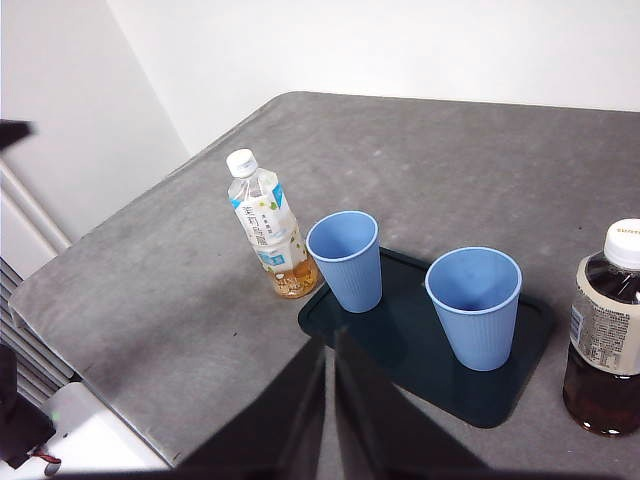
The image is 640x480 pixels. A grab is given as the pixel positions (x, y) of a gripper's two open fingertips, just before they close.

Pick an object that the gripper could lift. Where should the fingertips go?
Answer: [[310, 264], [384, 239]]

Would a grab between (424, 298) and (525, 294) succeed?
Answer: Yes

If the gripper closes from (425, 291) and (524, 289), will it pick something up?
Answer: Yes

